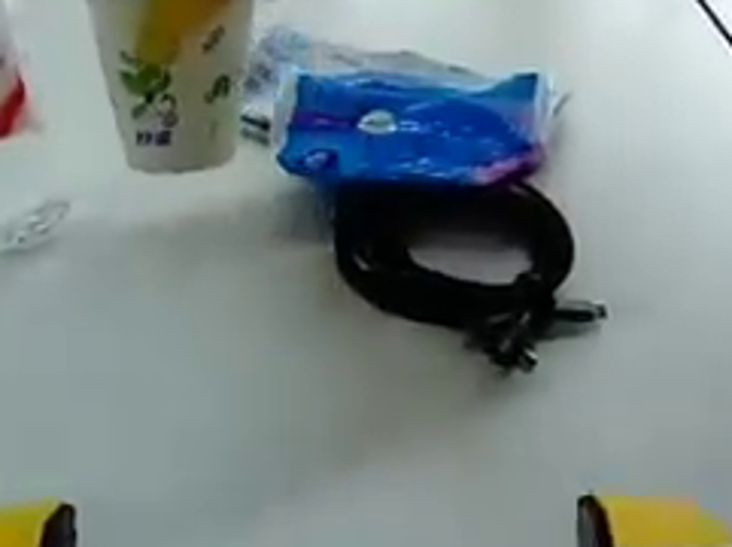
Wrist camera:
<question>To get the paper cup sliding toward the blue plastic packet located at (347, 129), which side of it do I hit, left or right, camera view?</question>
<answer>Left</answer>
<question>Where, right or left, would the paper cup be in a top-bottom flipped copy of the picture?</question>
<answer>Left</answer>
